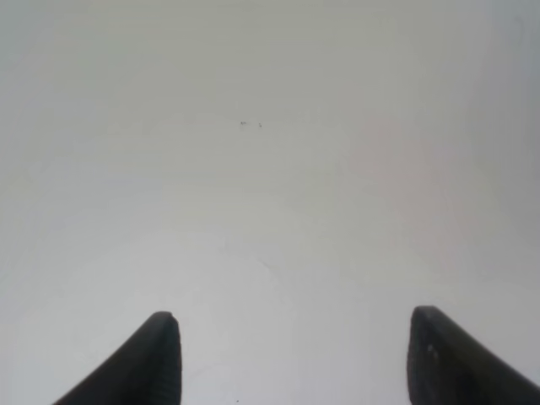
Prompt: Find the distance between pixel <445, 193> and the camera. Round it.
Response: 24 centimeters

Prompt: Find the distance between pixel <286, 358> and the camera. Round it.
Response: 27 centimeters

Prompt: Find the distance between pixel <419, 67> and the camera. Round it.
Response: 24 centimeters

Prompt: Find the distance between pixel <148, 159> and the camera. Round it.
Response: 30 centimeters

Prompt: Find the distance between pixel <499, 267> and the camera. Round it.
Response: 23 centimeters

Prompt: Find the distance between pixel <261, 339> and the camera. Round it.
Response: 28 centimeters

